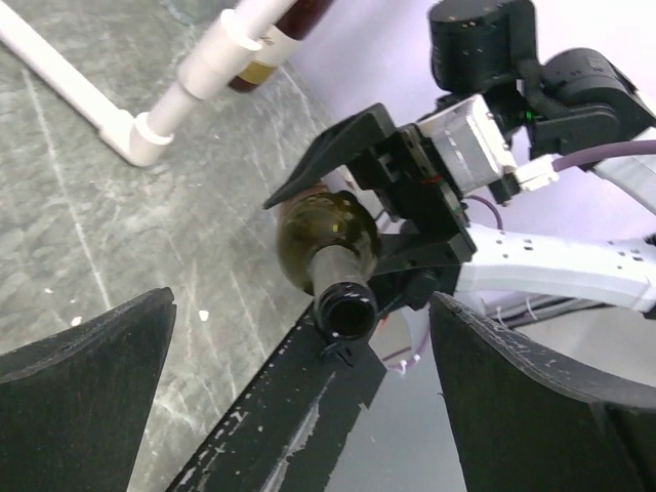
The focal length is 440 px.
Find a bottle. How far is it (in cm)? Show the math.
Position in the image: (327, 228)
Edge pixels: (278, 259), (376, 263)
Size in the image = sqrt((376 - 278)^2 + (263 - 259)^2) = 98 px
Real size: about 6.8 cm
Depth = focal length * real size / size in the image = 440 * 6.8 / 98 = 30.5 cm
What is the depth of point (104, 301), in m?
0.340
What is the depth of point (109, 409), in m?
0.104
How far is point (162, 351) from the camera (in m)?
0.141
